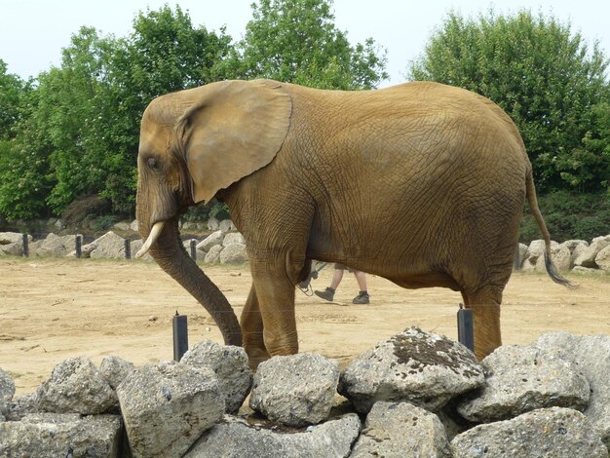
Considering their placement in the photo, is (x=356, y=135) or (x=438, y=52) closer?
(x=356, y=135)

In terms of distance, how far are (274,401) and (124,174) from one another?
2932 centimetres

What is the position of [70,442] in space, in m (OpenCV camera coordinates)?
(-1.28, 1.17, 5.09)

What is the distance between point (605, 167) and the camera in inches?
1018

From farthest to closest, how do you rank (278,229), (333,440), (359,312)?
(359,312), (278,229), (333,440)

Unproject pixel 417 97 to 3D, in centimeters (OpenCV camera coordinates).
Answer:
(89, -103, 735)

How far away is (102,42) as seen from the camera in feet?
134

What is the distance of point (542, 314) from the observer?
43.2 feet

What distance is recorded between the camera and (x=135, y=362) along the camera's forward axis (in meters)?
9.16

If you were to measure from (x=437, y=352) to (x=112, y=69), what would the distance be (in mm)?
30518

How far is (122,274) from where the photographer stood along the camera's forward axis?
19.7 metres

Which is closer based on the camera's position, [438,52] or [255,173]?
[255,173]

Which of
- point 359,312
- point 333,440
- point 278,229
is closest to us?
point 333,440

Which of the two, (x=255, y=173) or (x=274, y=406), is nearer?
(x=274, y=406)

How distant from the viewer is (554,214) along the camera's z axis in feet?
81.1

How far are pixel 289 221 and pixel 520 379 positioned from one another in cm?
227

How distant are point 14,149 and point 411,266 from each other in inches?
1343

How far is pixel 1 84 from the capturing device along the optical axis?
150 ft

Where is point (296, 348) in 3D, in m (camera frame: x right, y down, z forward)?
(-0.07, 0.94, 7.32)

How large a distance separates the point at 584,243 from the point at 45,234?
802 inches

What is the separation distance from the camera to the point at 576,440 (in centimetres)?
529

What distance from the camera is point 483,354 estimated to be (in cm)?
727

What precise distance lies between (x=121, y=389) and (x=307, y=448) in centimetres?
110
